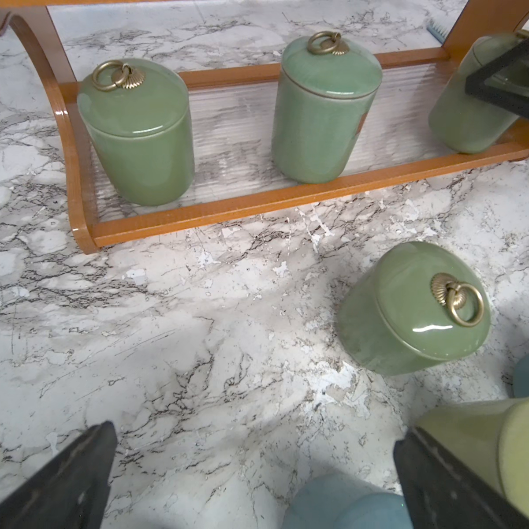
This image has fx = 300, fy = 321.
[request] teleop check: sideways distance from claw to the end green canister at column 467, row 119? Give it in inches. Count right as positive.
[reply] 8.2
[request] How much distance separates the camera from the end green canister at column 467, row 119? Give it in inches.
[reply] 11.4
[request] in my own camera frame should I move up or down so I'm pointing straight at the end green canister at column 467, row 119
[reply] up
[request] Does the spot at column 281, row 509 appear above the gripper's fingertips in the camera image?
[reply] no
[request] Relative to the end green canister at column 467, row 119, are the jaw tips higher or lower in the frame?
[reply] lower
